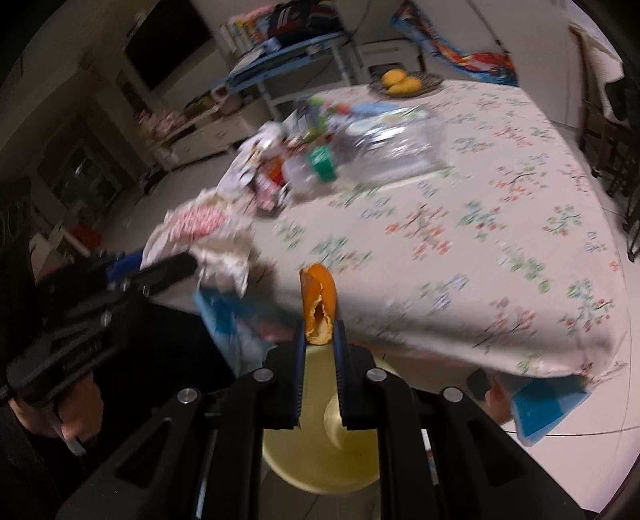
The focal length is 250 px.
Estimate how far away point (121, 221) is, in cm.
234.1
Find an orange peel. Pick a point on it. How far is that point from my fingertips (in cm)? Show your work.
Where the fingertips would meet: pixel (321, 336), depth ≈ 12.9 cm
Orange peel: pixel (318, 304), depth ≈ 13.0 cm
Forward = object depth − fingertip depth = 13.0 − 12.9 = 0.1 cm
Right of the fingertips ≈ -0.2 cm
Down from the fingertips ≈ -1.7 cm
Distance = √(forward² + right² + down²) = √(0.1² + (-0.2)² + (-1.7)²) = 1.7 cm
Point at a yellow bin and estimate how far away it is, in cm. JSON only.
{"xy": [320, 452], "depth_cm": 35.8}
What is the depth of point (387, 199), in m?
0.20
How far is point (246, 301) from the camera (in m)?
0.31
